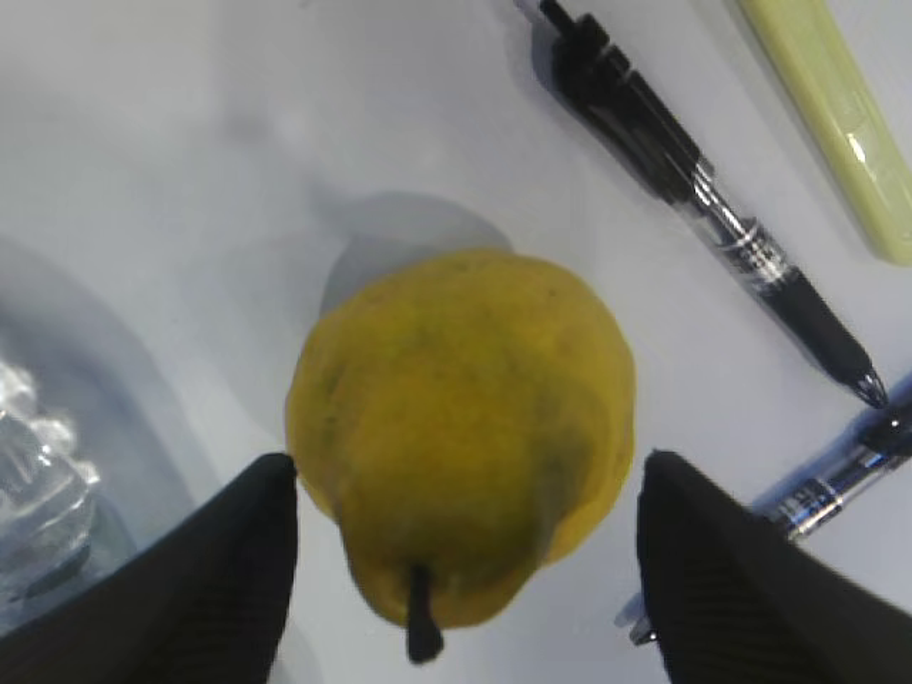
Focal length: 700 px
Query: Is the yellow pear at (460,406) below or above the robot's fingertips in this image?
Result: above
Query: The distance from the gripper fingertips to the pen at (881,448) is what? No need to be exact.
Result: 0.15 m
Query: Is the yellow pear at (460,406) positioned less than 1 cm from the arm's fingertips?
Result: no
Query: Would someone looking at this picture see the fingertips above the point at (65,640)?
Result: yes
